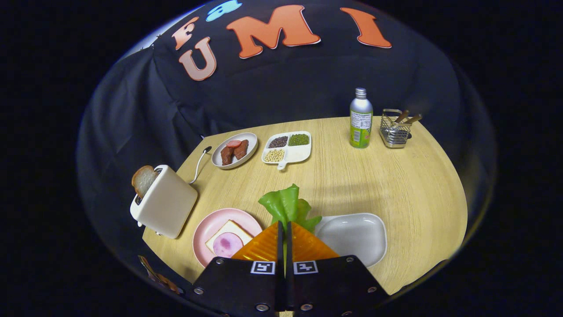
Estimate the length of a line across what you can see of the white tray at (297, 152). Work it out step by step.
True size ≈ 16.2 cm
Edge pixels: (262, 154), (311, 147)
Size in pixels = √((311 − 262)² + (154 − 147)²) = 49 px
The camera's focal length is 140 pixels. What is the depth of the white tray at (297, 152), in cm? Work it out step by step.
Distance from the camera = focal length × true size / size in pixels = 140 × 16.2 / 49 = 46.3 cm
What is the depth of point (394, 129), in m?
0.30
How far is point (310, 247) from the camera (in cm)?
9.0
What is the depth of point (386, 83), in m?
0.39
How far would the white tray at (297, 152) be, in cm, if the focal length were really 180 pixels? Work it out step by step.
Distance from the camera = focal length × true size / size in pixels = 180 × 16.2 / 49 = 59.5 cm
